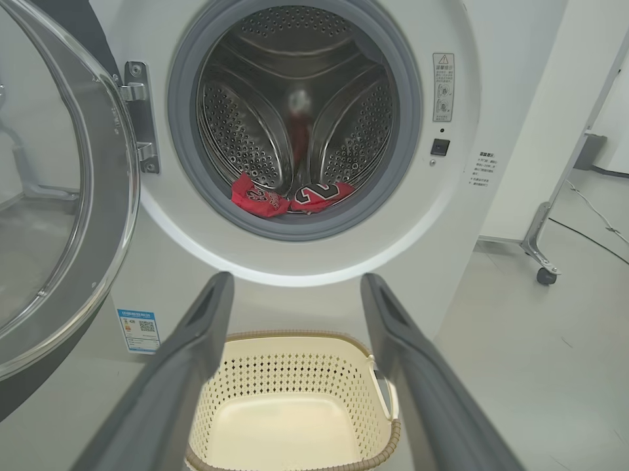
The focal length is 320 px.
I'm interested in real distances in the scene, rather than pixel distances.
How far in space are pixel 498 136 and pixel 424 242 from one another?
16.5 centimetres

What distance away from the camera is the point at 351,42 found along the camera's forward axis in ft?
1.40

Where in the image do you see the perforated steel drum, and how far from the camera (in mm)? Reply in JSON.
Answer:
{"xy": [250, 123], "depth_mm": 490}

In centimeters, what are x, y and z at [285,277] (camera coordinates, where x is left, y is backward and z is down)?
(4.6, -50.8, 6.9)

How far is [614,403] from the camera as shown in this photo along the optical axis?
2.201ft

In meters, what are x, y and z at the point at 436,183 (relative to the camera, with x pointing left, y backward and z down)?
(-0.166, -0.449, -0.070)

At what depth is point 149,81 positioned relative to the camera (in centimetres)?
38.7

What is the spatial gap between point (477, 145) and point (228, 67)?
1.135 ft

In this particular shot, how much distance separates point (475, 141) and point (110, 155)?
41.2 cm

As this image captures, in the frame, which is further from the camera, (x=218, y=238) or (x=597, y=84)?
(x=597, y=84)

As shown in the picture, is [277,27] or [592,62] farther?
[592,62]

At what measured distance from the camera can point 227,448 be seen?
17.92 inches

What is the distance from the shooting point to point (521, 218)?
1.14 meters

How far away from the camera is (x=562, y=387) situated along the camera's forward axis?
0.70 m

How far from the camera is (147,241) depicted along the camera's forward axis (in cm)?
46.5

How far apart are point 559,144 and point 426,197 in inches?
33.51

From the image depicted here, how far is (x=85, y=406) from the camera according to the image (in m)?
0.44
